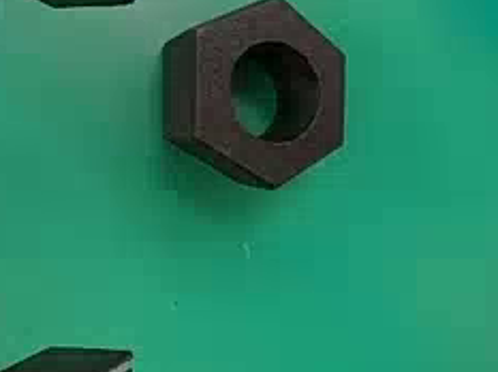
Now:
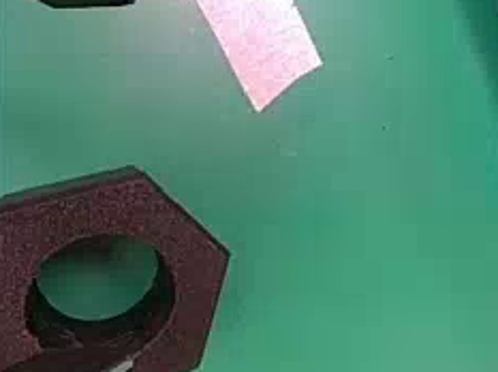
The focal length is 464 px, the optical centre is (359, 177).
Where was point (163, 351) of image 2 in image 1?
[319, 130]
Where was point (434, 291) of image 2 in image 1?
[471, 101]
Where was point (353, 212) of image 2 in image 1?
[402, 39]
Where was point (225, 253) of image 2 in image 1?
[341, 54]
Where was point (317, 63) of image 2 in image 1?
out of view
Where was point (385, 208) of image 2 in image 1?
[424, 33]
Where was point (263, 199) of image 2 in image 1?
[337, 33]
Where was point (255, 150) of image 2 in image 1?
out of view
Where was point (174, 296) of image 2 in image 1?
[316, 88]
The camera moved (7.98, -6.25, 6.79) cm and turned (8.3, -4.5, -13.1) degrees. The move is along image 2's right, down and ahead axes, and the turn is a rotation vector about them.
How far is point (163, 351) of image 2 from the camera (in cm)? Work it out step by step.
Same point in image 1: (319, 130)
Lens distortion: small
Corrected for the turn = (319, 130) rotated by (-8.3, 4.5, 13.1) degrees = (359, 193)
Parallax in x = 359 - 163 = 196 px
Pixels from centre = 359 - 359 = 0 px
Depth = (focal length * move right - pixels from centre * move ahead) / parallax = (464 * 7.98 - 0 * 6.79) / 196 = (3702.72 - 0) / 196 = 3702.72 / 196 = 18.9 cm
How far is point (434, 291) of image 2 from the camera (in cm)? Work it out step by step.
Same point in image 1: (471, 101)
Lens distortion: small
Corrected for the turn = (471, 101) rotated by (-8.3, 4.5, 13.1) degrees = (516, 199)
Parallax in y = 199 - 291 = -92 px
Pixels from centre = 199 - 177 = 22 px
Depth = (focal length * move down - pixels from centre * move ahead) / parallax = (464 * (-6.25) - 22 * 6.79) / (-92) = (-2900 - 149.38) / (-92) = -3049.38 / (-92) = 33.1 cm
